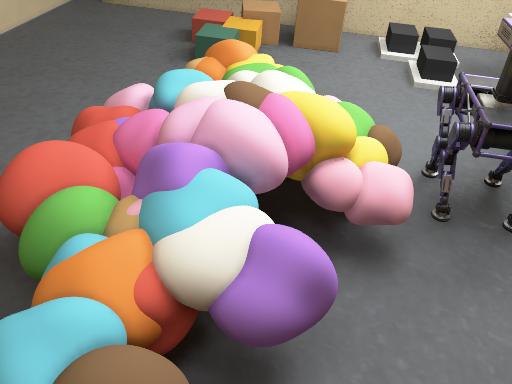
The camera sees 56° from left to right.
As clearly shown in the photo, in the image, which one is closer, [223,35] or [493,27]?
[223,35]

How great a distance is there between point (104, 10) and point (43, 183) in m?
3.856

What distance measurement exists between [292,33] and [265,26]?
0.536 meters

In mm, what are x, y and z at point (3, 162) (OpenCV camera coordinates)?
(-1328, -155, 2550)

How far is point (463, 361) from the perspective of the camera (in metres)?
1.730

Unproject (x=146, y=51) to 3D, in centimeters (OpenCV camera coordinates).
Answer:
(-92.2, -118.3, 408.3)

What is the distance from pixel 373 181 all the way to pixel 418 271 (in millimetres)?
455

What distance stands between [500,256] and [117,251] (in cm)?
173.3

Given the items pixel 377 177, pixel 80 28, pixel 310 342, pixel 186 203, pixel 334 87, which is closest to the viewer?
pixel 186 203

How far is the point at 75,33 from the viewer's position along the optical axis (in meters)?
4.323

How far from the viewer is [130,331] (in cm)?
134.0

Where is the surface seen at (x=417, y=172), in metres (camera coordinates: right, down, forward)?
(0.928, -0.112, 2.787)

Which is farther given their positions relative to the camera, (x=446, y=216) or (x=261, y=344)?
(x=446, y=216)

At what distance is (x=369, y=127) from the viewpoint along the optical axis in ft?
7.717

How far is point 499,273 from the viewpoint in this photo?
6.986 feet

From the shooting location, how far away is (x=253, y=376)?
1617 mm

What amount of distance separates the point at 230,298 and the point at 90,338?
388mm

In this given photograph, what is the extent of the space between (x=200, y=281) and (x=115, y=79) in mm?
2572

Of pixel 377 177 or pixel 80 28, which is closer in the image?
pixel 377 177

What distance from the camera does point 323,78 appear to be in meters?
3.881

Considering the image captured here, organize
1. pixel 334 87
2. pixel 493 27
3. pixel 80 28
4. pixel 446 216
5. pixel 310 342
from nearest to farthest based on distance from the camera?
pixel 310 342 → pixel 446 216 → pixel 334 87 → pixel 80 28 → pixel 493 27

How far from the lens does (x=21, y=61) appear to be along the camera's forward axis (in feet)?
12.134

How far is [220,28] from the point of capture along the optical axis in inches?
158.84
